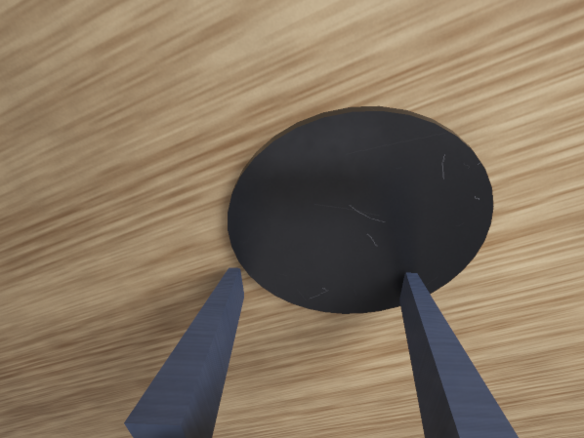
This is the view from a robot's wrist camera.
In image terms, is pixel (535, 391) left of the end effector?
No.
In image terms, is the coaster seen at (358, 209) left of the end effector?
No.
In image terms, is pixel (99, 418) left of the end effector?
Yes.
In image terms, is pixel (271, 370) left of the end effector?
Yes.
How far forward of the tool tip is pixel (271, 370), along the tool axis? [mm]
8 millimetres.
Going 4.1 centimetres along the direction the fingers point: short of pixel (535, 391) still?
No.
